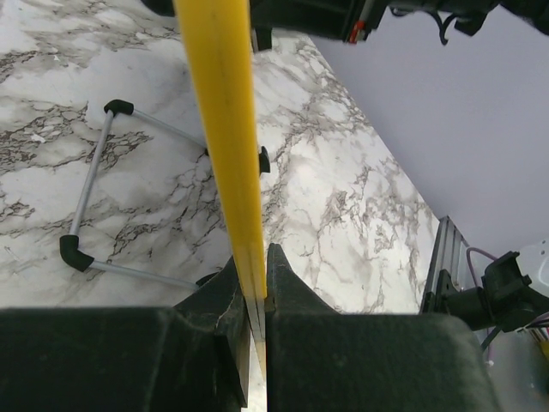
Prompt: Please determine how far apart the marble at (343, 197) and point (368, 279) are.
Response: approx. 5 in

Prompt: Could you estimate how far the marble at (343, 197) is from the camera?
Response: approx. 20 in

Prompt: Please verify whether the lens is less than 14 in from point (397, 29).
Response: no

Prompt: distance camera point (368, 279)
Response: approx. 17 in

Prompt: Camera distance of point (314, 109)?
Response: approx. 23 in

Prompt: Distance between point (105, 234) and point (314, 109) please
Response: approx. 17 in

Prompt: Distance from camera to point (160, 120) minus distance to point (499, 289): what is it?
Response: approx. -6 in

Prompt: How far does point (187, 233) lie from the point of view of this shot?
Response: approx. 11 in

